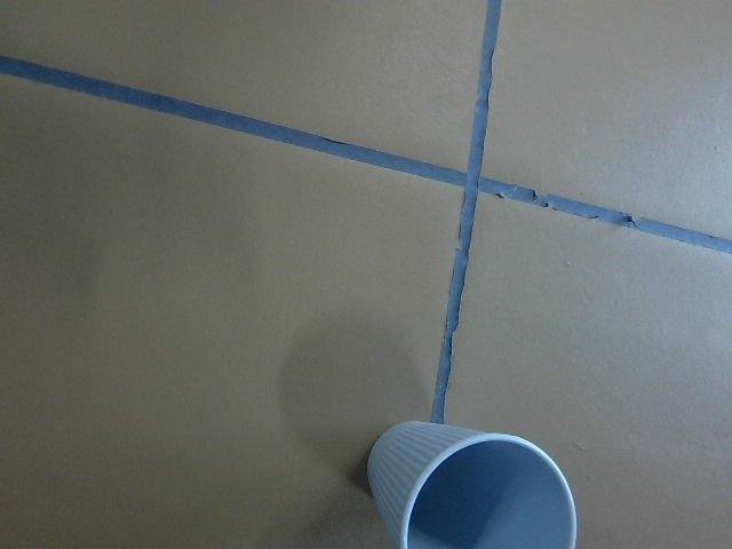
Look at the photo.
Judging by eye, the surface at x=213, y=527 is twelve inches from the camera.
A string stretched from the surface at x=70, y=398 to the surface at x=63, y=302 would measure two inches.
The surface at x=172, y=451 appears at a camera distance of twelve inches.
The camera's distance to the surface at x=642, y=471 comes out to fifteen inches.
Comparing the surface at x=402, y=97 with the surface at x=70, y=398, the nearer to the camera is the surface at x=70, y=398.
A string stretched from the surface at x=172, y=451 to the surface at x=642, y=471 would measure thirteen inches.
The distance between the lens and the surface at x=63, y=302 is eleven inches.
